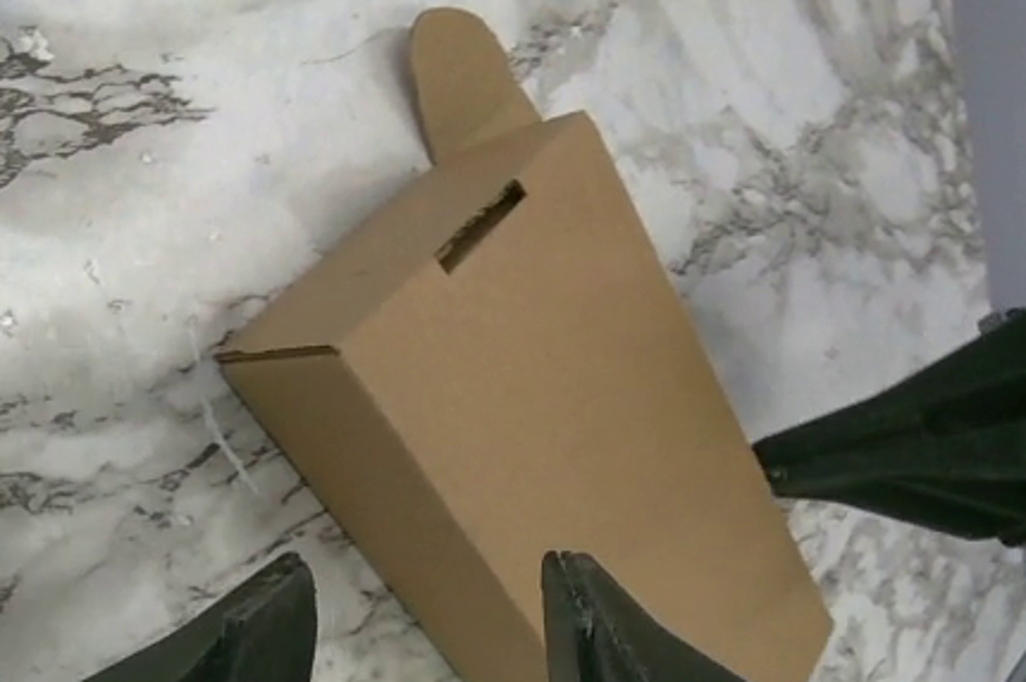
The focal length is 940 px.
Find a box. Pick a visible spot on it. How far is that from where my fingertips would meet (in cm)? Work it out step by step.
Where the fingertips would meet: pixel (428, 575), depth ≈ 14.9 cm
Box: pixel (483, 380), depth ≈ 19.6 cm
Ahead = object depth − fingertip depth = 19.6 − 14.9 = 4.7 cm
Right of the fingertips ≈ 0.9 cm
Down from the fingertips ≈ -3.5 cm
Distance = √(ahead² + right² + down²) = √(4.7² + 0.9² + (-3.5)²) = 5.9 cm
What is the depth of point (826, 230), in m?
0.440
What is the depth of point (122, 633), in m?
0.195
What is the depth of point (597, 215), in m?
0.219
